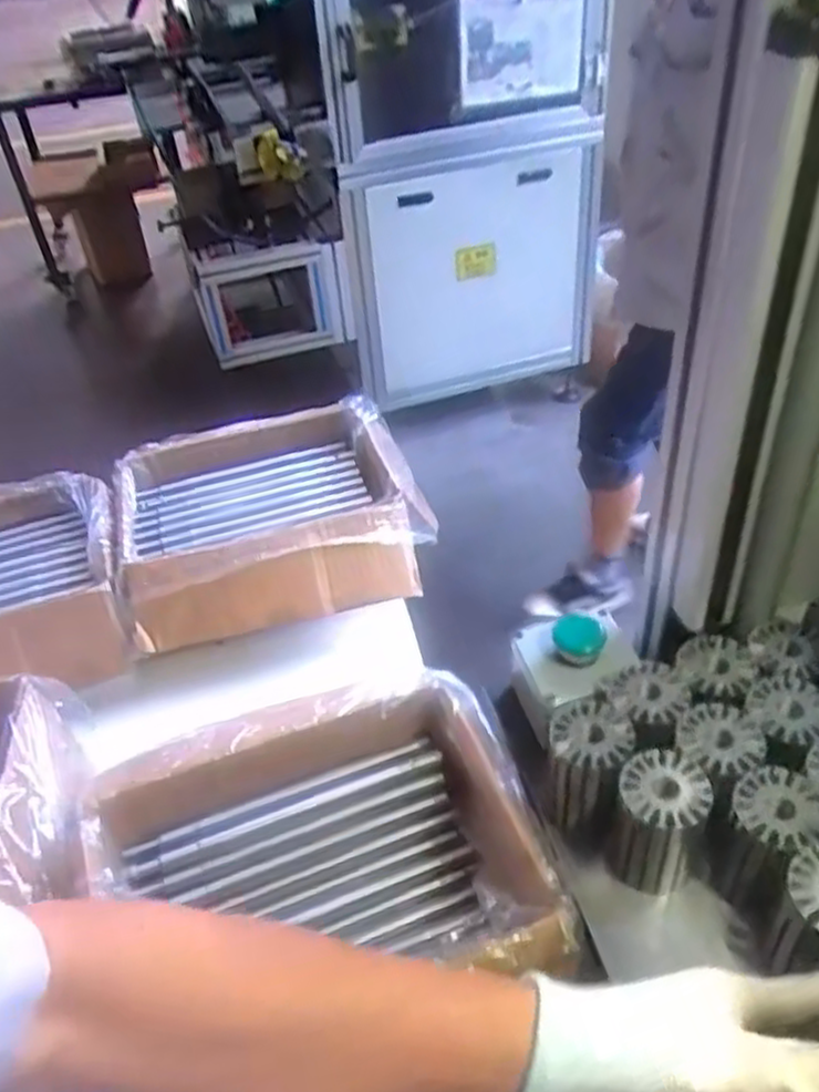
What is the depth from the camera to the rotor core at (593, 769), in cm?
56.5
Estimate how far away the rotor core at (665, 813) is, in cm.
53.0
